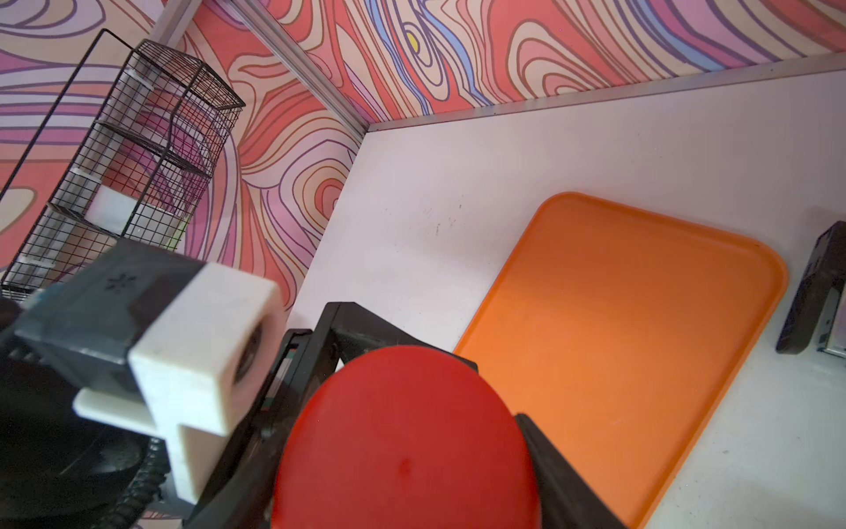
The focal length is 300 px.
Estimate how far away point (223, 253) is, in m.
0.62
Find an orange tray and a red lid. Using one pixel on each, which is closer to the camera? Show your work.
Orange tray: pixel (630, 303), depth ≈ 31.4 cm
Red lid: pixel (406, 450), depth ≈ 6.7 cm
Comparison: 6.7 < 31.4
Closer to the camera: red lid
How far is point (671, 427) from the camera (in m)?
0.27
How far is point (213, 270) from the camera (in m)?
0.08
